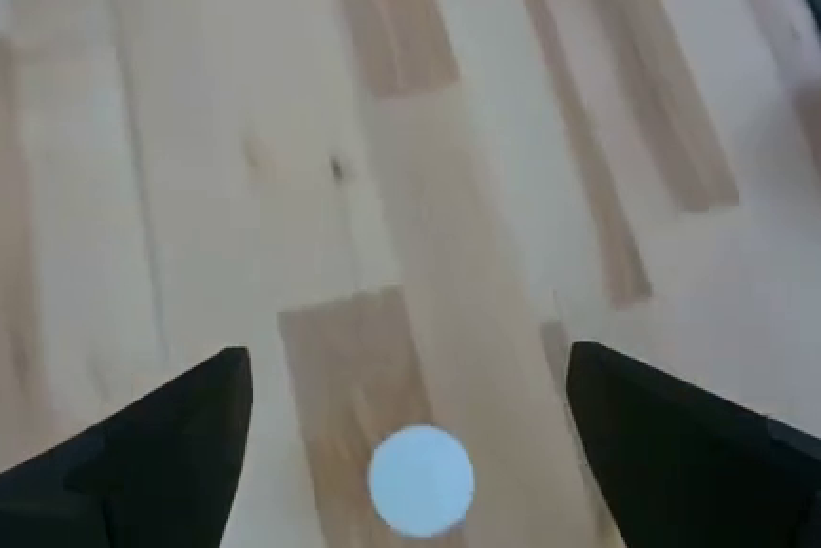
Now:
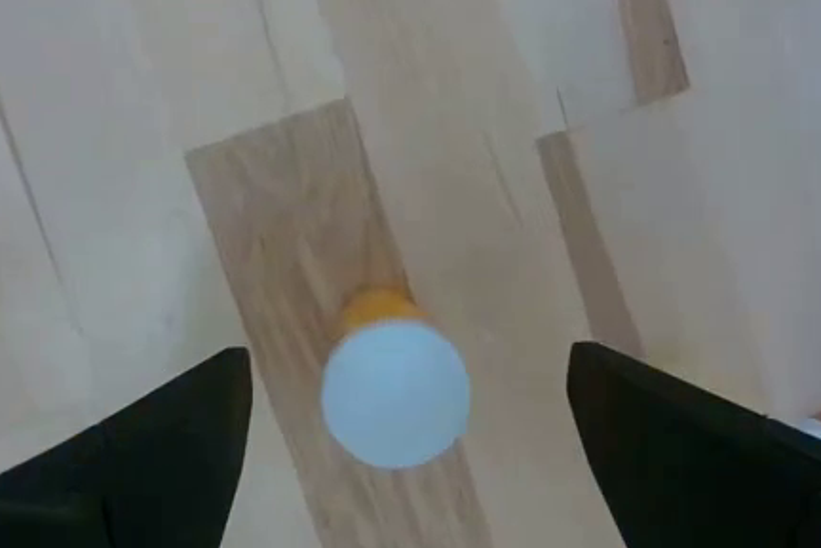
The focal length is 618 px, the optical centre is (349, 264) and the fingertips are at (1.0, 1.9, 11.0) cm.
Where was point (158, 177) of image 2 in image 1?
[257, 329]
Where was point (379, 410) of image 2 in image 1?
[410, 492]
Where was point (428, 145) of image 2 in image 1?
[457, 323]
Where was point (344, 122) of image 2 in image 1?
[397, 303]
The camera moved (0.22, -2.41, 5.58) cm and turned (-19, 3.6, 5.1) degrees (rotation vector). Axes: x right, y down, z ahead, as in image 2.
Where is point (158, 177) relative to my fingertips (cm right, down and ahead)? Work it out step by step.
Same point in image 1: (257, 329)
Lens distortion: small
Without the rotation = (257, 329) rotated by (19, -3.6, -5.1) degrees = (211, 131)
Parallax in x = 211 - 158 = 53 px
Pixels from centre = 211 - 349 = -138 px
Depth = (focal length * move right - pixels from centre * move ahead) / parallax = (618 * 0.22 - (-138) * 5.58) / 53 = (135.96 - (-770.04)) / 53 = 906 / 53 = 17.1 cm
Right of the camera = (x - centre x) * depth / focal length = (158 - 349) * 17.1 / 618 = -5.3 cm
Down from the camera = (y - centre y) * depth / focal length = (177 - 264) * 17.1 / 618 = -2.4 cm
Offset = (right, down, depth) - fingertips = (-5.3, -2.4, 17.1) - (1.0, 1.9, 11.0) = (-6.3, -4.3, 6.1) cm
If I closed now, would that point be between the fingertips? no
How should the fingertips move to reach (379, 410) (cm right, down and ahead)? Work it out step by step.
Same point in image 1: (410, 492)
Lens distortion: small
Without the rotation = (410, 492) rotated by (19, -3.6, -5.1) degrees = (378, 273)
Parallax in y = 273 - 410 = -137 px
Pixels from centre = 273 - 264 = 9 px
Depth = (focal length * move down - pixels from centre * move ahead) / parallax = (618 * (-2.41) - 9 * 5.58) / (-137) = (-1489.38 - 50.22) / (-137) = -1539.6 / (-137) = 11.2 cm
Right of the camera = (x - centre x) * depth / focal length = (379 - 349) * 11.2 / 618 = 0.5 cm
Down from the camera = (y - centre y) * depth / focal length = (410 - 264) * 11.2 / 618 = 2.6 cm
Offset = (right, down, depth) - fingertips = (0.5, 2.6, 11.2) - (1.0, 1.9, 11.0) = (-0.5, 0.7, 0.2) cm
If I closed now, would that point be between the fingertips? yes
